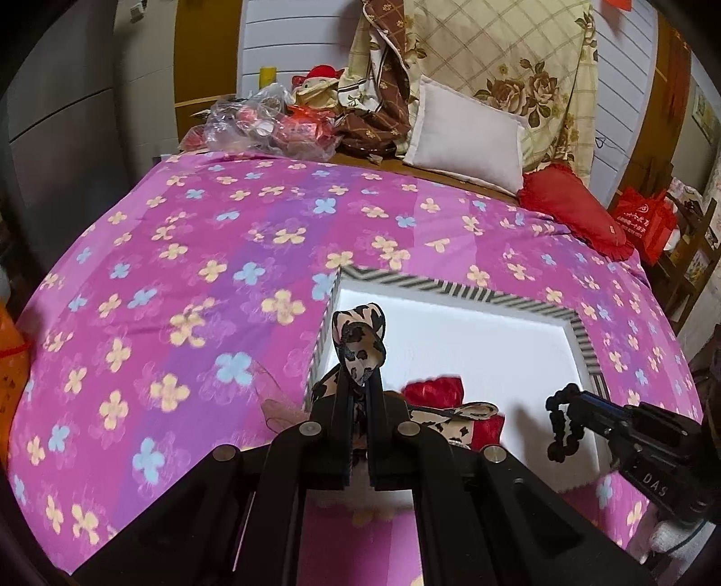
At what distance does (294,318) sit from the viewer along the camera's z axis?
11.04 inches

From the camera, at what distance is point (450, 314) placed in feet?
1.01

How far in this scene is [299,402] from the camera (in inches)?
8.79

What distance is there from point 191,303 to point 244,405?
0.468ft

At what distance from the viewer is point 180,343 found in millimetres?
239

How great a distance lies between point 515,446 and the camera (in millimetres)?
208

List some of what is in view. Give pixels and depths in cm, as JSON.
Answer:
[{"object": "black scrunchie", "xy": [559, 428], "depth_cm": 15.7}, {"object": "red cushion", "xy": [570, 203], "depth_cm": 59.6}, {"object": "red bow", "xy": [435, 390], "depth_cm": 22.1}, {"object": "leopard-print bow", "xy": [358, 343], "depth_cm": 10.8}]

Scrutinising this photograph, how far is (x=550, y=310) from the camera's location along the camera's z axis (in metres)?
0.30

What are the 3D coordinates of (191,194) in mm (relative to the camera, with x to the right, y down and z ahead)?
(-324, -208, 428)

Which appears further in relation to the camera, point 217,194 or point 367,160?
point 367,160

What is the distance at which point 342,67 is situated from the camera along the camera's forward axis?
0.72m

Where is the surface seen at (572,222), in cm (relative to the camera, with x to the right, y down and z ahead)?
(58.1, -22.0, 57.6)

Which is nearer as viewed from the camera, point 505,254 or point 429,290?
point 429,290

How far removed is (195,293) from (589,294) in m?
0.64

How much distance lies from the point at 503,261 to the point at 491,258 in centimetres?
2.6

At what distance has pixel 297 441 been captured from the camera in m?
0.07

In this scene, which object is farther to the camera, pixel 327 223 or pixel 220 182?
pixel 220 182

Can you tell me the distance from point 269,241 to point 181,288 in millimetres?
138
